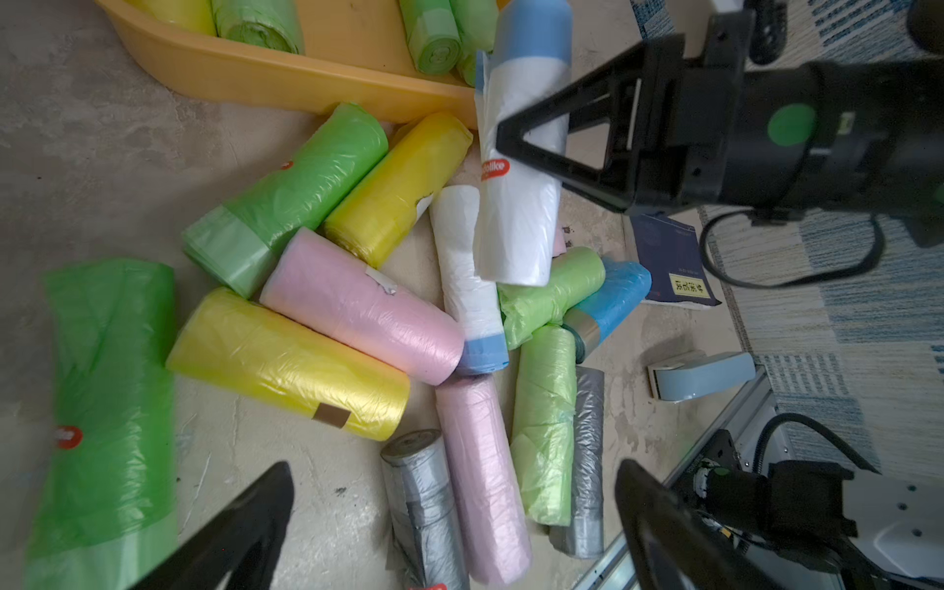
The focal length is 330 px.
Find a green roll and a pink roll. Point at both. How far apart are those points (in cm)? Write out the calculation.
Green roll: at (240, 236), depth ≈ 18.7 cm
Pink roll: at (322, 289), depth ≈ 19.6 cm
Gap across the image ≈ 5.1 cm
Depth gap = 19.6 − 18.7 = 0.9 cm
Distance = √(gap across the image² + depth gap²) = √(5.1² + 0.9²) = 5.2 cm
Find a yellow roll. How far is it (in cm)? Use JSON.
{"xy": [244, 349], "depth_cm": 17.2}
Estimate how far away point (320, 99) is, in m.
0.230
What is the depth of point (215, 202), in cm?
21.6
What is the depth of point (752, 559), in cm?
45.8
